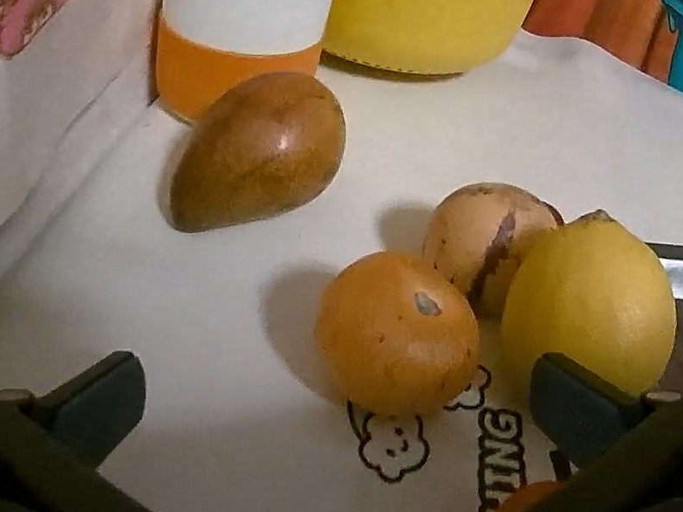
Prompt: Suppose this picture is shown in a mirrored, selfie-style preview. Does the orange-brown fruit at [395, 331] appear on the left or right side of the yellow pear-like fruit at [590, 297]?
Response: right

Prompt: If the yellow pear-like fruit at [590, 297] tows the orange-brown fruit at [395, 331] behind it, which way is the pair heading in the image, right or left?
Response: right

